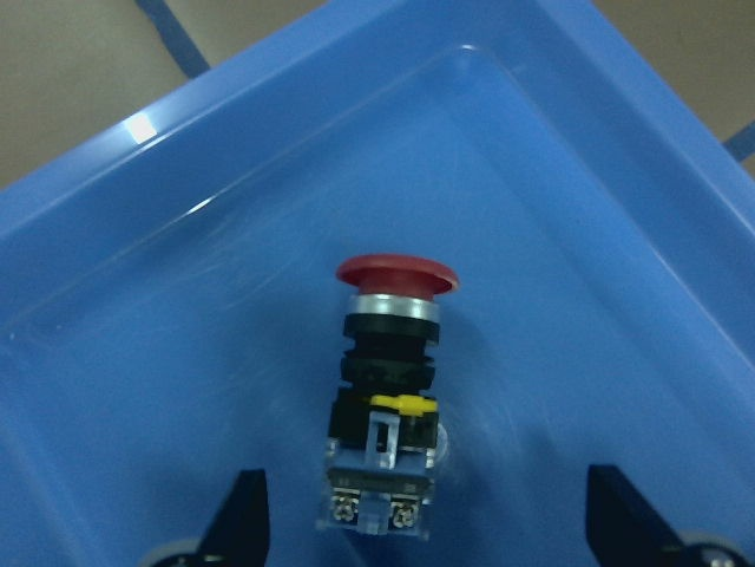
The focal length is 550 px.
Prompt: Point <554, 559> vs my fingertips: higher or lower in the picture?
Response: Lower

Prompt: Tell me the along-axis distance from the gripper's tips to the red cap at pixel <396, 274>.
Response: 0.5cm

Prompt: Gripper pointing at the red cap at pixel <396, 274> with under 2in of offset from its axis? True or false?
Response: False

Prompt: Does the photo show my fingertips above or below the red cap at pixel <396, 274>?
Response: Below

